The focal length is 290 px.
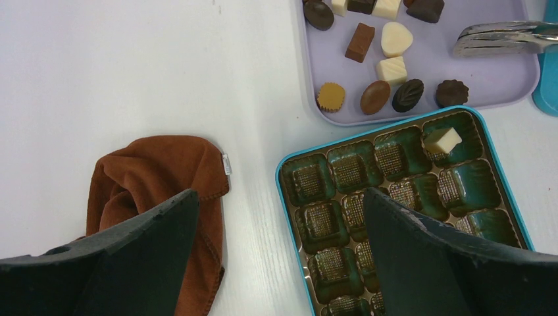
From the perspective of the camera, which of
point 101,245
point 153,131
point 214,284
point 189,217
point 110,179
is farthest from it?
point 153,131

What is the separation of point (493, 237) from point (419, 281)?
0.205 metres

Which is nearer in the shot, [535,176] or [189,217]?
[189,217]

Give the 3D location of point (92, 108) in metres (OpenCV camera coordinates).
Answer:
(-0.237, -0.062, 0.349)

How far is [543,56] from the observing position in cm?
28.1

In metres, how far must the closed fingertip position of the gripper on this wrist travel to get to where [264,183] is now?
0.161

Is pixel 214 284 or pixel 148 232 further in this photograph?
pixel 214 284

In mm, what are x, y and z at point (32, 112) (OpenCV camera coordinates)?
(-322, -60, 361)

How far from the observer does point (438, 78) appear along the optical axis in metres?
0.293

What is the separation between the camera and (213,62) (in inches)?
13.08

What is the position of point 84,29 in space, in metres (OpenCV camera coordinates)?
(-0.257, -0.167, 0.363)

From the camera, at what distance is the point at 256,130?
12.46 inches

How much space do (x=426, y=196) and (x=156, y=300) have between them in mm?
246

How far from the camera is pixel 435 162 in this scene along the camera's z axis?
261 millimetres

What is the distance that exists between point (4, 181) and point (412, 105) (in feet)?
1.622

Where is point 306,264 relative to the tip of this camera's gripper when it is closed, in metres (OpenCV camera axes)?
(0.023, 0.073, 0.099)

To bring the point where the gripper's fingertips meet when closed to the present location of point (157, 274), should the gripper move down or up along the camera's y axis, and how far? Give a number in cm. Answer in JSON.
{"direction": "down", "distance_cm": 2.2}

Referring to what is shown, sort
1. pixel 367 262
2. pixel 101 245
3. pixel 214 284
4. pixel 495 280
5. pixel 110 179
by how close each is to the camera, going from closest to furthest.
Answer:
pixel 495 280, pixel 101 245, pixel 367 262, pixel 214 284, pixel 110 179

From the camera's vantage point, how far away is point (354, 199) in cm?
27.4

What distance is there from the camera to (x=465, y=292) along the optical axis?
0.066 metres

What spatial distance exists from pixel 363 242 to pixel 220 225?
5.78 inches

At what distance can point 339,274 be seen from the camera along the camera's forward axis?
0.886ft

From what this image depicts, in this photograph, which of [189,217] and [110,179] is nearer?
[189,217]

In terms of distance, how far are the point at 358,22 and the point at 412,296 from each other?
0.967ft

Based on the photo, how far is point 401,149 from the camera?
269mm

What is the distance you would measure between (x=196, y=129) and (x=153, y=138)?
0.049m

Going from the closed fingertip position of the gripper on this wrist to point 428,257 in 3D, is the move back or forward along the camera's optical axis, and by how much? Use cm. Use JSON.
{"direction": "back", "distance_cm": 6.7}
